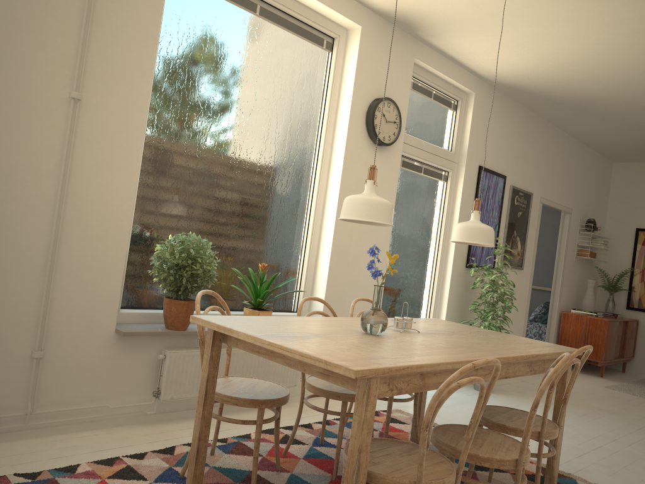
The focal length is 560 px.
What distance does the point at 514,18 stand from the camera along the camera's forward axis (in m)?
3.96

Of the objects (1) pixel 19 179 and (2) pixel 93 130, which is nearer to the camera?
(1) pixel 19 179

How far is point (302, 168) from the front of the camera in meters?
4.04

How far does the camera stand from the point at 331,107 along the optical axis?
163 inches

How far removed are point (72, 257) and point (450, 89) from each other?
3.67 m

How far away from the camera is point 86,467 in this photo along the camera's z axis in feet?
8.00

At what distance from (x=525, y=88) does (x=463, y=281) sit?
1959 millimetres

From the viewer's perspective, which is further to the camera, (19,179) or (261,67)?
(261,67)

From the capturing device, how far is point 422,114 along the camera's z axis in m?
4.91

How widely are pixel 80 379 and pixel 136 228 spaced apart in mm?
862

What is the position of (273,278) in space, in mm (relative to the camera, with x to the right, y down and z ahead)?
(-313, 259, 3539)

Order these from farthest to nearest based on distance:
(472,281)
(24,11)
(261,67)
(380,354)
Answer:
1. (472,281)
2. (261,67)
3. (24,11)
4. (380,354)

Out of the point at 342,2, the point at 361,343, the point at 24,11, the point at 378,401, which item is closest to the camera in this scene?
the point at 361,343

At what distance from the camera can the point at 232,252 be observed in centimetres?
366

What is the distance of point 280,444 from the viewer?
3.03 m

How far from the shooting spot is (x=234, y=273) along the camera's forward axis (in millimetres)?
3683

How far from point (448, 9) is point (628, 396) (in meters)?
4.45

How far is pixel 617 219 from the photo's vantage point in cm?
794

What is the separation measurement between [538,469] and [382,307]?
235 centimetres

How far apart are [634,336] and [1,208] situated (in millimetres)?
7678

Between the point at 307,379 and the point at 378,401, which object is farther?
the point at 378,401

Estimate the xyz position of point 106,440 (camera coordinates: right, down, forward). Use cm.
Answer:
(-108, 101, 279)

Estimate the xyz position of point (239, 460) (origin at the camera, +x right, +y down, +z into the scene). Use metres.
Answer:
(-0.41, 1.10, 2.75)
